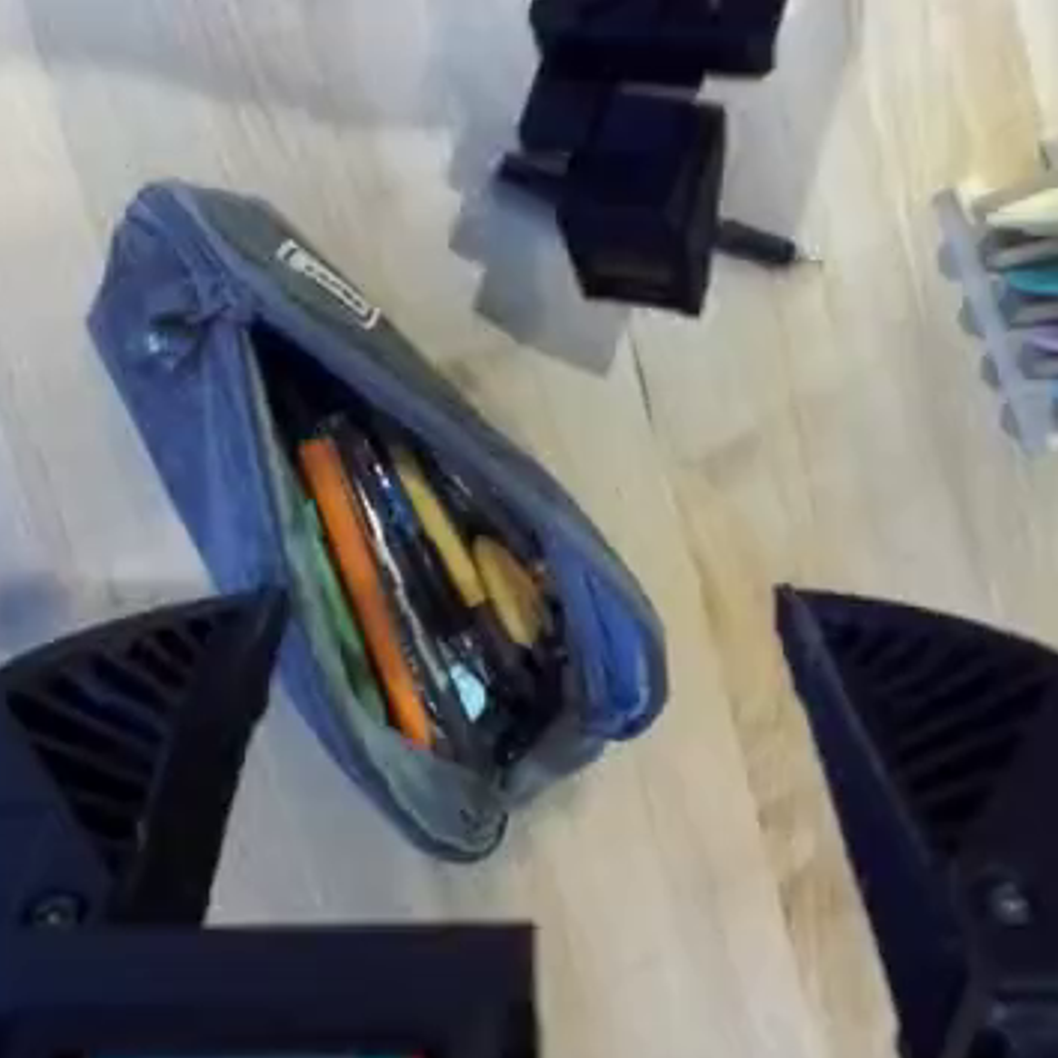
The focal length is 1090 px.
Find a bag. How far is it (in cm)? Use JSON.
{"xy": [231, 315], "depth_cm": 29.5}
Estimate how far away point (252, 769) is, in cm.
38.6
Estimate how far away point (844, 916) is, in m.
0.466
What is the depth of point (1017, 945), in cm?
10.6
